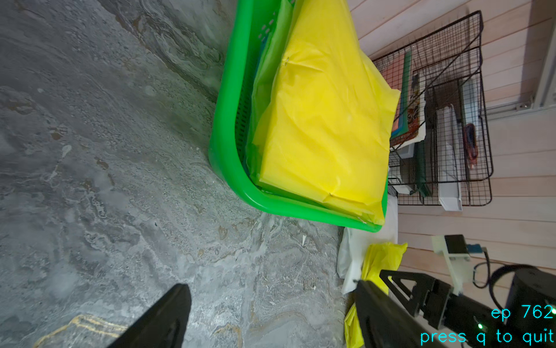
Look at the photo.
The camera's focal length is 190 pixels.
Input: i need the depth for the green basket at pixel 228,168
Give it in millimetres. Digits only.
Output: 148
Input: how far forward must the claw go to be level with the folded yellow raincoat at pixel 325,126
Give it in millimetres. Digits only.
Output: 180
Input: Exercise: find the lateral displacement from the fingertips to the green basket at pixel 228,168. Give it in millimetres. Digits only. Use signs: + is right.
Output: -35
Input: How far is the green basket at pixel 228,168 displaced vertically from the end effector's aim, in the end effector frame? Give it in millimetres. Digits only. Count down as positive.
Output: -26
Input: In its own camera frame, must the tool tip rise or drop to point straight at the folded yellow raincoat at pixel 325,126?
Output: up
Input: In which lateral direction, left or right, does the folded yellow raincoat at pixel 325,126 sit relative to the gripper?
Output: right
